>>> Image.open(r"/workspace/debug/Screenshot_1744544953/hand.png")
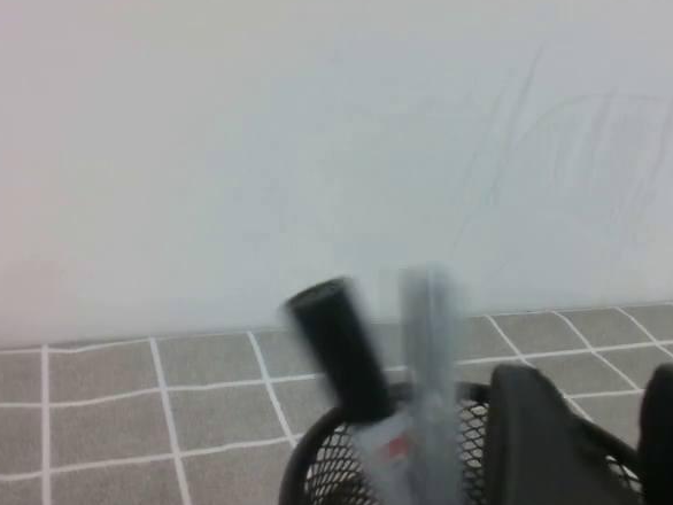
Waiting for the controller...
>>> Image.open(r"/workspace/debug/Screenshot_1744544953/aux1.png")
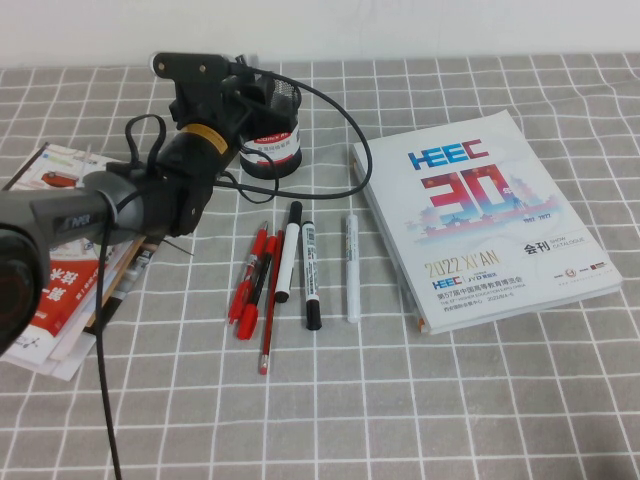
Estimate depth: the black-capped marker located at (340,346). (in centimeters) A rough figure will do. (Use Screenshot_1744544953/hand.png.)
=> 16
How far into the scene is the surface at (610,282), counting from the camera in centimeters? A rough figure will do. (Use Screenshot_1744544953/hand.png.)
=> 45
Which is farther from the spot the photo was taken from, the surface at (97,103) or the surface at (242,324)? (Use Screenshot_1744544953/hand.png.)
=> surface at (242,324)
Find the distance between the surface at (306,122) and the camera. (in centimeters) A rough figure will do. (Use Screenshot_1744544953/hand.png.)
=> 33
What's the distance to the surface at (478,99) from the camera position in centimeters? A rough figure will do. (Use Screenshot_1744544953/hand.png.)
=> 35
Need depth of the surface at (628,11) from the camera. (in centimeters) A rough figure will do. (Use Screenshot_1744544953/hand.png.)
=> 36
